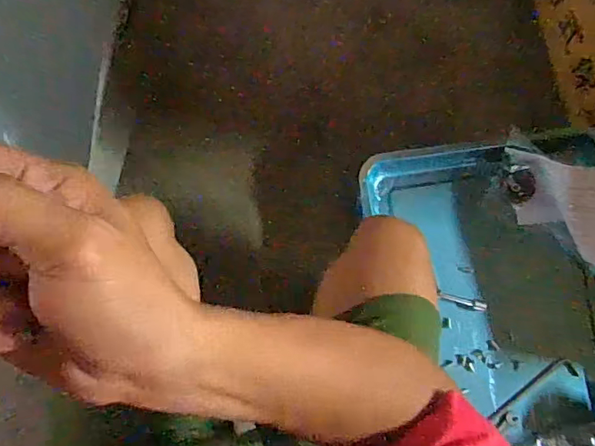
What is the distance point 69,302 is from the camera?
0.196 meters

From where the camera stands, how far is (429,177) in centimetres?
82.0

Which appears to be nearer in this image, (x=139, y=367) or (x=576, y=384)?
(x=139, y=367)

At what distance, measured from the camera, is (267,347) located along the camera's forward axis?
0.917 ft

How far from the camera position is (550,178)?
73.4 centimetres

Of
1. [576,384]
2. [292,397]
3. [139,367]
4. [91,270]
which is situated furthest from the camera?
[576,384]

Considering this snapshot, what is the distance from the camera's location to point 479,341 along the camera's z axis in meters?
0.776

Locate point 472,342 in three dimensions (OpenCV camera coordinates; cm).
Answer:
(26.7, 18.3, 77.3)

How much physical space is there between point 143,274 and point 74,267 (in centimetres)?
2.7

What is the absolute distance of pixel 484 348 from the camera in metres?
0.773

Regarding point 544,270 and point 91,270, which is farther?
point 544,270

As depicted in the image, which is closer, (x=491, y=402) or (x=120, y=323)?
(x=120, y=323)

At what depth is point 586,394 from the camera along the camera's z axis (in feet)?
2.438

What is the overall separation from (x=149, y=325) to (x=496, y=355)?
2.241 feet

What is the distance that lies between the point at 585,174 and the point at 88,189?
76.2 centimetres

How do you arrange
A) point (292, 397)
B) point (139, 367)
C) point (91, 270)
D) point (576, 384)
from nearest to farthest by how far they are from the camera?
point (91, 270) < point (139, 367) < point (292, 397) < point (576, 384)

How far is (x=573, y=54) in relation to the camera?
2.545 feet

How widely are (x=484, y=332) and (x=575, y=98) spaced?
0.386 m

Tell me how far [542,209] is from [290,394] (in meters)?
0.603

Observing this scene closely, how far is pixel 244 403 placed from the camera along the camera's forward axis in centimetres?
27.3

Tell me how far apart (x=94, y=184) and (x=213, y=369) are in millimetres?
98

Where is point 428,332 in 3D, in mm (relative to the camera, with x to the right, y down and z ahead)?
(157, 132, 613)

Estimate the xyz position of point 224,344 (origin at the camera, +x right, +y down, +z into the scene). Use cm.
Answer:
(-3.5, 5.9, 25.3)
